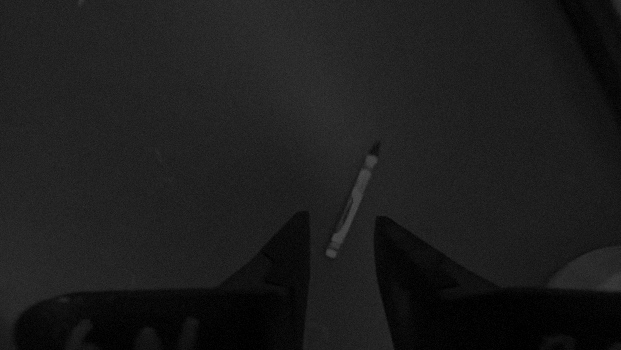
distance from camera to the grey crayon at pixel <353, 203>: 21.4 cm
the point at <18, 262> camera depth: 22.0 cm
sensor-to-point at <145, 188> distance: 21.8 cm
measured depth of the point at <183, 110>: 21.7 cm
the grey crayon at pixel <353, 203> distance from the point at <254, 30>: 13.5 cm
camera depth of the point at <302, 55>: 21.4 cm
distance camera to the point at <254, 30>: 21.4 cm
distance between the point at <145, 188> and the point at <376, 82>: 17.5 cm
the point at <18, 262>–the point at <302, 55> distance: 24.5 cm
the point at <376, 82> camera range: 21.3 cm
